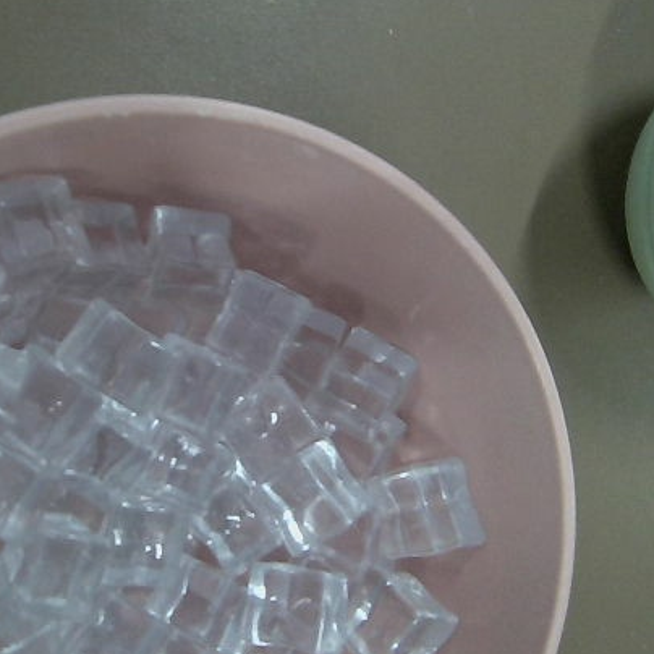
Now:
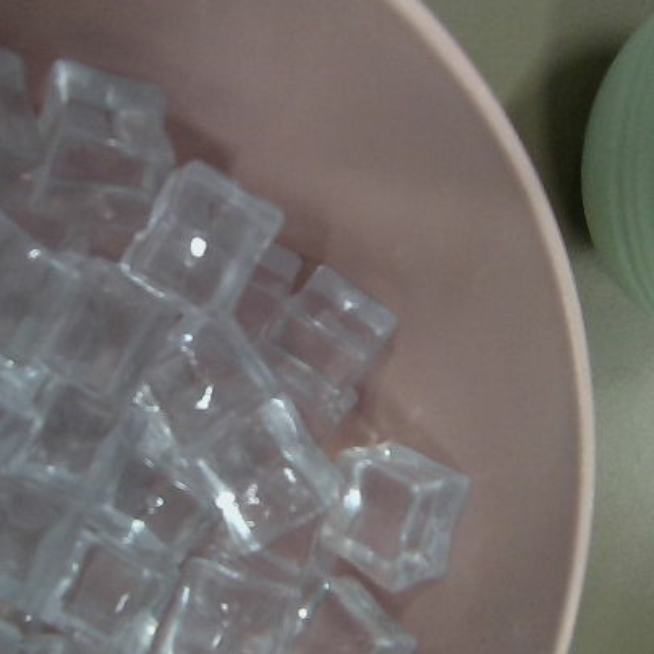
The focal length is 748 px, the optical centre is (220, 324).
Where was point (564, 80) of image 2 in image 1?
[605, 140]
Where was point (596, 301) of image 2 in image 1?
out of view
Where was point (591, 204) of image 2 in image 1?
[633, 249]
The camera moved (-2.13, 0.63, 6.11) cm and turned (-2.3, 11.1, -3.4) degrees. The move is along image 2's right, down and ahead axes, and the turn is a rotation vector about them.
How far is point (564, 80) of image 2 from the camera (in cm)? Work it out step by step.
Same point in image 1: (605, 140)
Lens distortion: small
Without the rotation = (605, 140) rotated by (2.3, -11.1, 3.4) degrees = (449, 141)
Disparity in x = 449 - 564 = -115 px
Pixels from centre = 449 - 220 = 229 px
Depth = (focal length * move right - pixels from centre * move ahead) / disparity = (748 * (-2.13) - 229 * 6.11) / (-115) = (-1593.24 - 1399.19) / (-115) = -2992.43 / (-115) = 26.0 cm
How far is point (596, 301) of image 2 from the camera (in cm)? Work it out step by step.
Same point in image 1: out of view, so can't triangulate
Estimated depth: about 28.8 cm
